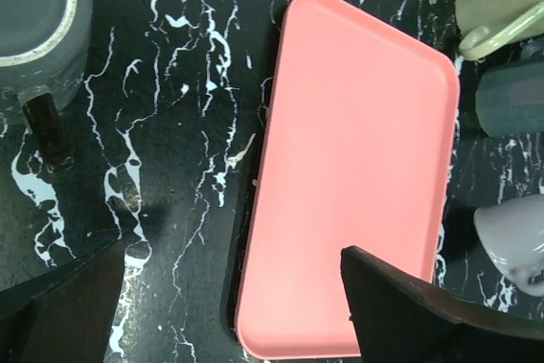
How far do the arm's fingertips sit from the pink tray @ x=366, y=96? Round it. around 26 cm
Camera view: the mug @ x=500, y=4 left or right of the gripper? right
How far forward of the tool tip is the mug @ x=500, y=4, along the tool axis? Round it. around 31 cm
